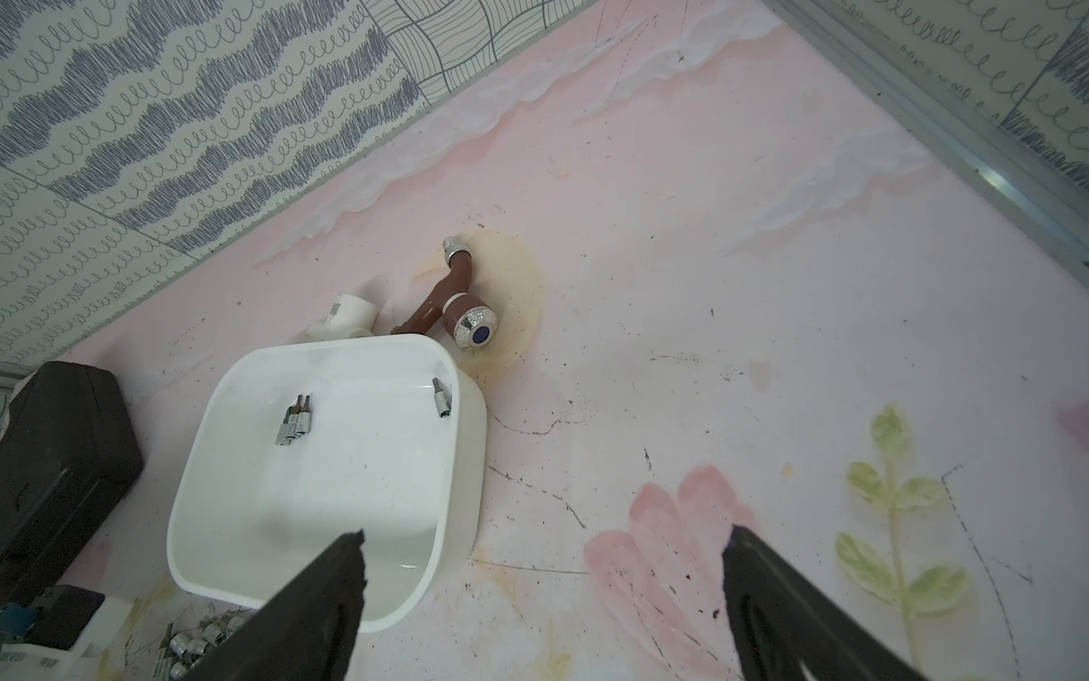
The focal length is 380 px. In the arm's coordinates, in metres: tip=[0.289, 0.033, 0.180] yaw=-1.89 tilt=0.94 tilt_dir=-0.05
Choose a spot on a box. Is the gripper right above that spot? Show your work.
Box: pixel (466, 472)
Going straight down, the gripper lands at: (633, 534)
Error right in the picture ~ -0.098 m
Error up in the picture ~ 0.033 m
Picture right, in the arm's axes = (cos(yaw), sin(yaw)) = (cos(-1.89), sin(-1.89)) = (-0.314, -0.949)
Picture up, in the arm's axes = (-sin(yaw), cos(yaw)) = (0.949, -0.314)
Move = error right * picture right + error up * picture up = -0.098 * (-0.314, -0.949) + 0.033 * (0.949, -0.314) = (0.062, 0.083) m
Goal = tip + move = (0.289, 0.033) + (0.062, 0.083) = (0.351, 0.116) m
Length of the move = sqrt(0.062**2 + 0.083**2) = 0.104 m
Lined up (within 0.02 m)? 0.104 >= 0.02, so no
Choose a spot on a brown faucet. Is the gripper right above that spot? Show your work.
Brown faucet: pixel (460, 296)
Going straight down, the gripper lands at: (633, 534)
Error right in the picture ~ -0.116 m
Error up in the picture ~ 0.160 m
Picture right, in the arm's axes = (cos(yaw), sin(yaw)) = (cos(-1.89), sin(-1.89)) = (-0.314, -0.949)
Picture up, in the arm's axes = (-sin(yaw), cos(yaw)) = (0.949, -0.314)
Move = error right * picture right + error up * picture up = -0.116 * (-0.314, -0.949) + 0.160 * (0.949, -0.314) = (0.188, 0.060) m
Goal = tip + move = (0.289, 0.033) + (0.188, 0.060) = (0.477, 0.093) m
Length of the move = sqrt(0.188**2 + 0.060**2) = 0.197 m
Lined up (within 0.02 m)? 0.197 >= 0.02, so no
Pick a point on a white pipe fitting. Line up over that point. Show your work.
White pipe fitting: pixel (347, 319)
Going straight down, the gripper lands at: (633, 534)
Error right in the picture ~ -0.233 m
Error up in the picture ~ 0.159 m
Picture right, in the arm's axes = (cos(yaw), sin(yaw)) = (cos(-1.89), sin(-1.89)) = (-0.314, -0.949)
Picture up, in the arm's axes = (-sin(yaw), cos(yaw)) = (0.949, -0.314)
Move = error right * picture right + error up * picture up = -0.233 * (-0.314, -0.949) + 0.159 * (0.949, -0.314) = (0.224, 0.171) m
Goal = tip + move = (0.289, 0.033) + (0.224, 0.171) = (0.513, 0.204) m
Length of the move = sqrt(0.224**2 + 0.171**2) = 0.282 m
Lined up before moving (within 0.02 m)? 0.282 >= 0.02, so no
